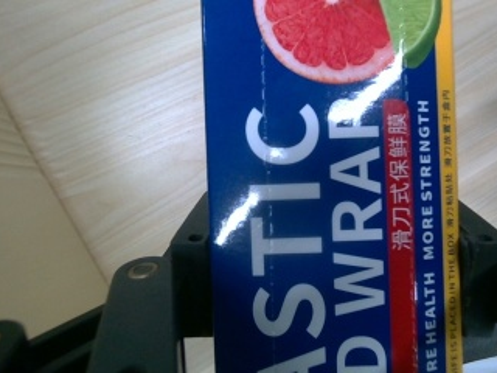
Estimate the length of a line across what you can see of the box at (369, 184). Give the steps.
Real span ≈ 5.2 cm
Edges: (209, 190), (457, 181)
Span in the image = √((457 − 209)² + (190 − 181)²) = 248 px
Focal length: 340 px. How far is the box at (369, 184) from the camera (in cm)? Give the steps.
Distance from the camera = focal length × real span / span in the image = 340 × 5.2 / 248 = 7.1 cm
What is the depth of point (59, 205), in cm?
24.8
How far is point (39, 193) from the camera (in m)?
0.227
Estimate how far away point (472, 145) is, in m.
0.336
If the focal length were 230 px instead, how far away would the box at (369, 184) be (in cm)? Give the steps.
Distance from the camera = focal length × real span / span in the image = 230 × 5.2 / 248 = 4.8 cm
